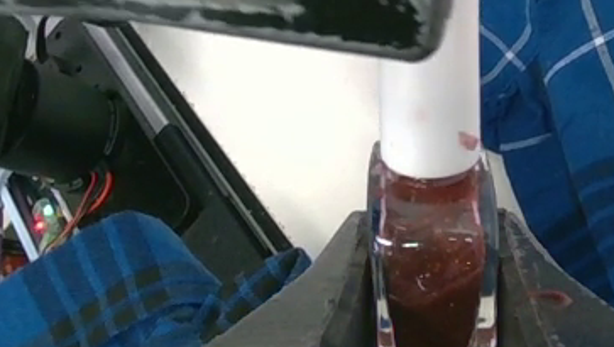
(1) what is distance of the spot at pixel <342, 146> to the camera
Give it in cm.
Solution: The spot at pixel <342, 146> lies at roughly 37.5 centimeters from the camera.
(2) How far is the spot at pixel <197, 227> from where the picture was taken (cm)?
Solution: The distance between the lens and the spot at pixel <197, 227> is 41.7 centimeters.
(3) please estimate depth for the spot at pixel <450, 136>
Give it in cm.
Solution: The distance between the camera and the spot at pixel <450, 136> comes out to 10.8 centimeters.
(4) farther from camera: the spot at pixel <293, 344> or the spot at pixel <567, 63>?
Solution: Seen from the camera, of the spot at pixel <293, 344> and the spot at pixel <567, 63> the further one is the spot at pixel <567, 63>.
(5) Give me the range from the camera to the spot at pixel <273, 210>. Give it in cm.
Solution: In this image, the depth of the spot at pixel <273, 210> is roughly 39.0 centimeters.
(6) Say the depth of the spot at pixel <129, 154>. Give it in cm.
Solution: The camera sees the spot at pixel <129, 154> at a depth of 45.5 centimeters.
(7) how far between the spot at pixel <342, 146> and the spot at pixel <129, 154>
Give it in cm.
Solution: Measured point to point, the spot at pixel <342, 146> and the spot at pixel <129, 154> are 14.5 centimeters apart.
